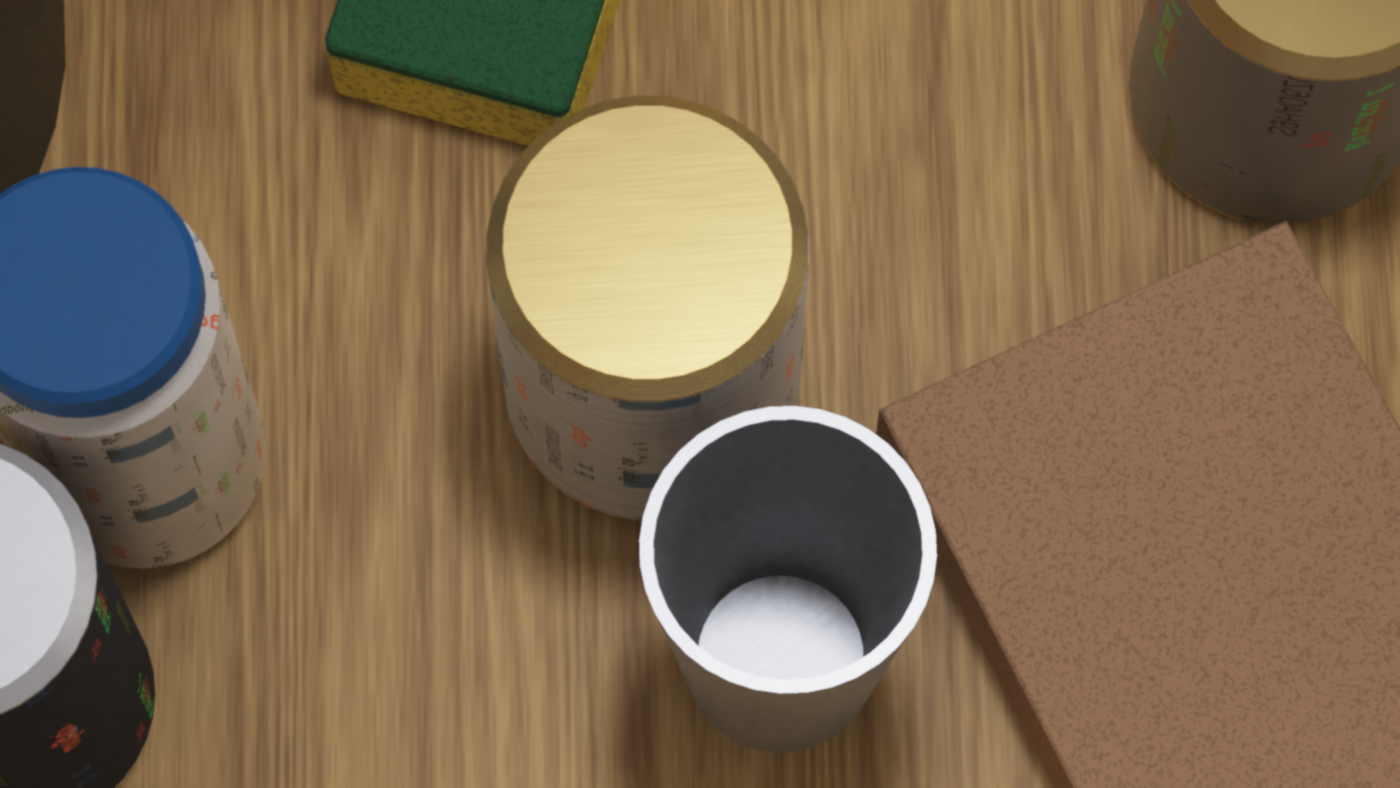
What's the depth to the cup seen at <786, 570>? 112.5 cm.
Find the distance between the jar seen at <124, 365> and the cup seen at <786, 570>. Somewhere around 19.8 cm.
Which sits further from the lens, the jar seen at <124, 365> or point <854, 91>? Point <854, 91> is further.
